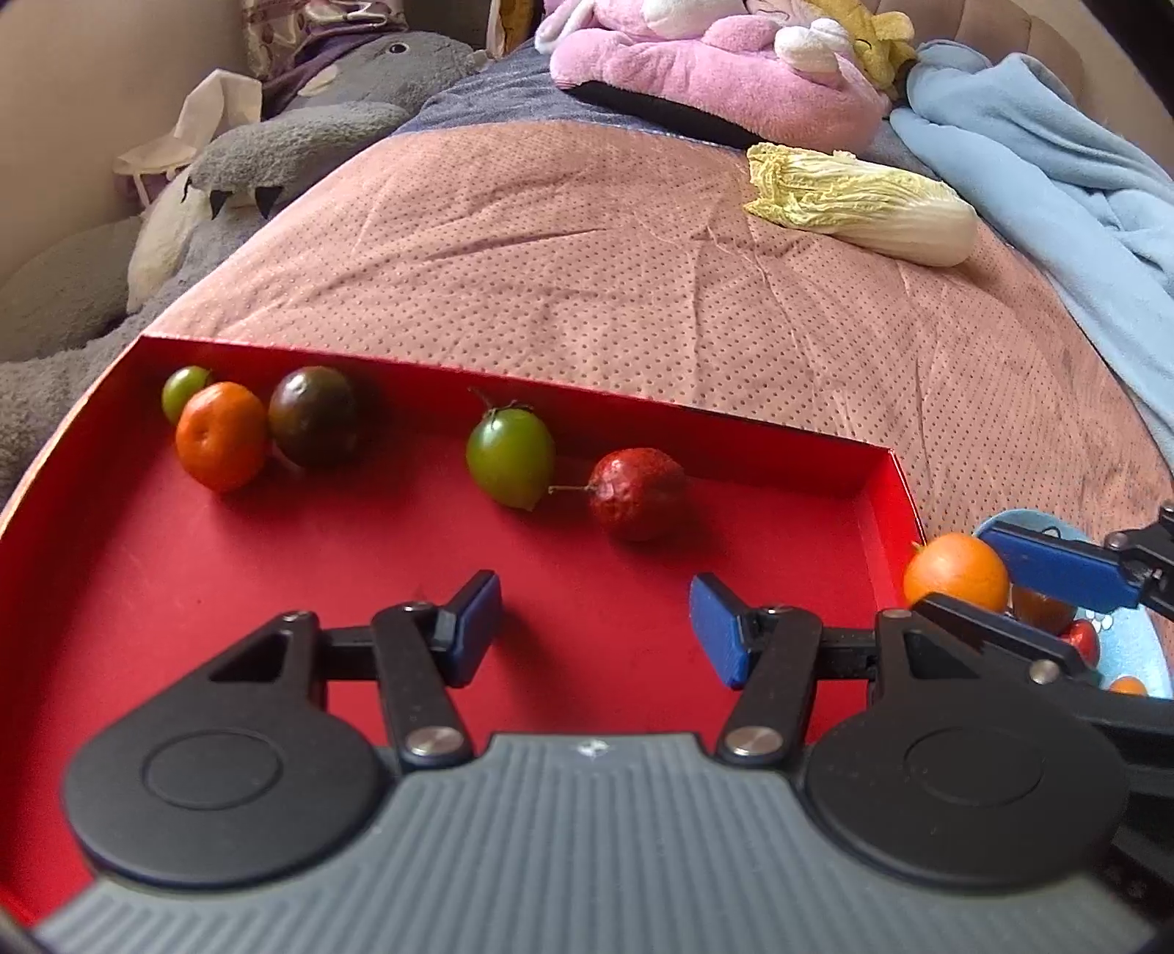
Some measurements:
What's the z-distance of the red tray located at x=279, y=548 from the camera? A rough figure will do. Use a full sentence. Measured from the camera, the red tray located at x=279, y=548 is 17 centimeters away.
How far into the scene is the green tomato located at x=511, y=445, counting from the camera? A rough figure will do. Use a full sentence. The estimated depth of the green tomato located at x=511, y=445 from the camera is 18 centimeters.
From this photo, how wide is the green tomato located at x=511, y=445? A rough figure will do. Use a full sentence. The span of the green tomato located at x=511, y=445 from edge to edge is 3 centimeters.
